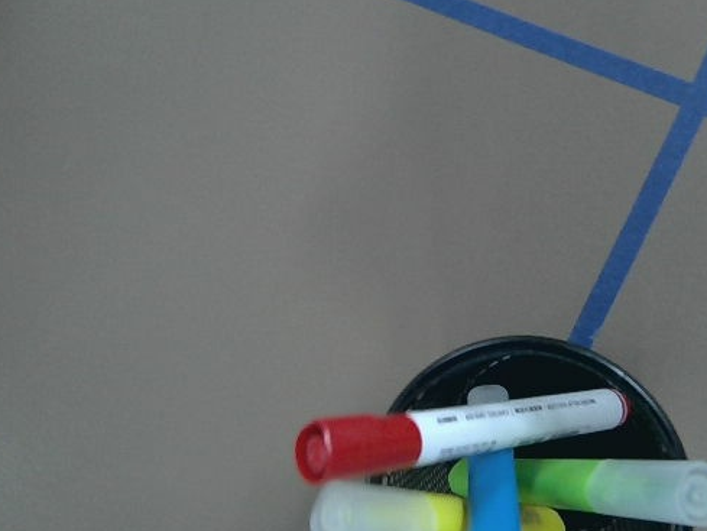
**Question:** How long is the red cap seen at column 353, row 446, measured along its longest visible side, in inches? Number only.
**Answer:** 1.1

